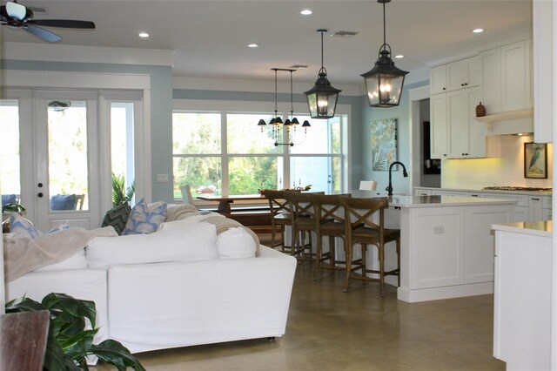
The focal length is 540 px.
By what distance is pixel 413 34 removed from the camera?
21.6ft

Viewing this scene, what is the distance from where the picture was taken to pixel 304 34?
6.50 m

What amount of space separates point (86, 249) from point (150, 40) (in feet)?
13.5

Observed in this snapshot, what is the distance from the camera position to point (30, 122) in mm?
6887

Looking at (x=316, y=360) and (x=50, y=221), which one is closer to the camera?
(x=316, y=360)

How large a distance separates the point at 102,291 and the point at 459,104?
6150 millimetres

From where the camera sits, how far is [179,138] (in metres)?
9.95

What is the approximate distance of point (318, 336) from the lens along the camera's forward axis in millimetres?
3766

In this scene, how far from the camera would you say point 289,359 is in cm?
331

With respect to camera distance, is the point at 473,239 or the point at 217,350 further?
the point at 473,239

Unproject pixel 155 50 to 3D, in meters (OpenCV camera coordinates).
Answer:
(-1.65, -1.80, 7.21)

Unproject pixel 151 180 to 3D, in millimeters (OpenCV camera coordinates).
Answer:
(-1704, -64, 7246)

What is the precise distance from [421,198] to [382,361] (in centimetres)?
246

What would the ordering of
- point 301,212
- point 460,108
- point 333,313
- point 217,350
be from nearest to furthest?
point 217,350 → point 333,313 → point 301,212 → point 460,108

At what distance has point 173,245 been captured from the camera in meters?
3.33

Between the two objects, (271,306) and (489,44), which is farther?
(489,44)

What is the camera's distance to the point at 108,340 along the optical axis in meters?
2.05

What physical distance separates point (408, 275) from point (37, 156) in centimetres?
491

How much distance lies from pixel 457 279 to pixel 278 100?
20.4ft

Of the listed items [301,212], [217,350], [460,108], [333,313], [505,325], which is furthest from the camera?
[460,108]

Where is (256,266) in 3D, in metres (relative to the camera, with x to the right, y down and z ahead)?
(-0.14, 0.52, 3.47)

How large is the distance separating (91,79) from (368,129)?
5.58m

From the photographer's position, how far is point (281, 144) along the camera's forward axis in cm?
1033
